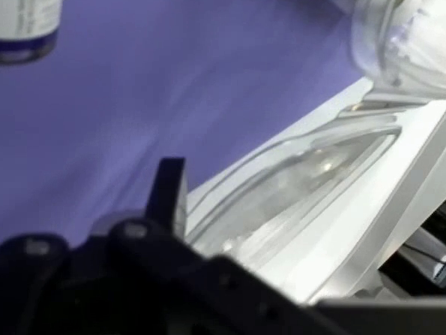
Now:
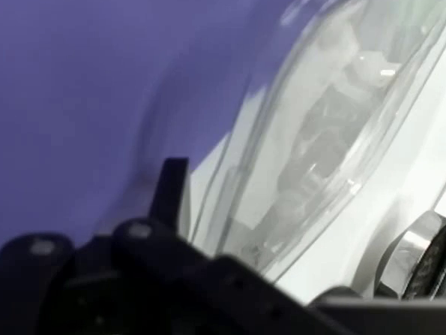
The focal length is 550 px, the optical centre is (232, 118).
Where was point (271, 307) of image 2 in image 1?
on the gripper
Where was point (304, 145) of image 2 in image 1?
[219, 229]
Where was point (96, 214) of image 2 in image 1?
hidden
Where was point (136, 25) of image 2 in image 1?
[123, 124]
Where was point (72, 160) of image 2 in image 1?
[39, 212]
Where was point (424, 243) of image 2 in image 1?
hidden
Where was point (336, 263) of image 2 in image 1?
hidden
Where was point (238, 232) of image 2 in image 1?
hidden
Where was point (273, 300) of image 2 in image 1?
on the gripper
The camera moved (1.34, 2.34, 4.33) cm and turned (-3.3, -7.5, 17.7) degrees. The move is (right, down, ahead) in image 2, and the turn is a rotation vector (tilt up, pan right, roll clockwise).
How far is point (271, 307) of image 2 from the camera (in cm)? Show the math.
Same point in image 1: it moves with the camera, so can't triangulate
Depth: about 8.7 cm
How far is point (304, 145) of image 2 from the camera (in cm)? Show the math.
Same point in image 1: (219, 229)
Lens distortion: small
Without the rotation = (219, 229) rotated by (3.3, 7.5, -17.7) degrees = (319, 185)
Parallax in y = 185 - 145 = 40 px
Pixels from centre = 185 - 118 = 67 px
Depth = (focal length * move down - pixels from centre * move ahead) / parallax = (550 * 2.34 - 67 * 4.33) / 40 = (1287 - 290.11) / 40 = 996.89 / 40 = 24.9 cm
